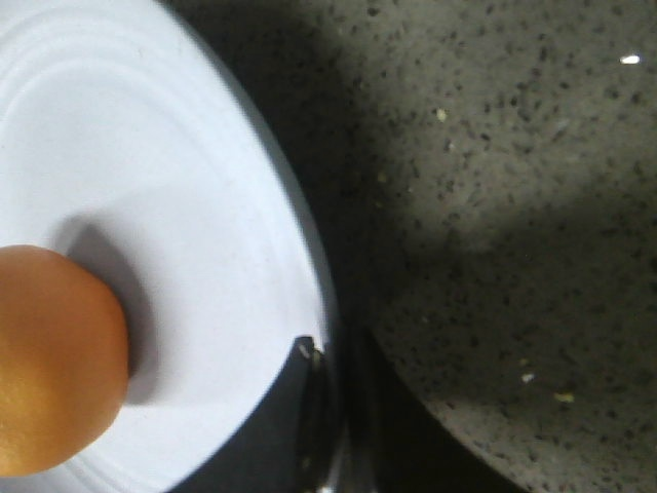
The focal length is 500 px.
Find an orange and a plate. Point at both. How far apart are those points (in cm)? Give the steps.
Orange: pixel (63, 320), depth ≈ 15.0 cm
Plate: pixel (145, 169), depth ≈ 15.5 cm
Offset in the image plane ≈ 5.0 cm
Depth offset = 15.5 − 15.0 = 0.5 cm
Straight-line distance = √(offset in the image plane² + depth offset²) = √(5.0² + 0.5²) = 5.0 cm
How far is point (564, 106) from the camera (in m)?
0.111
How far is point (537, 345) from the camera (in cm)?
12.1
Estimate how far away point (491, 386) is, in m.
0.129
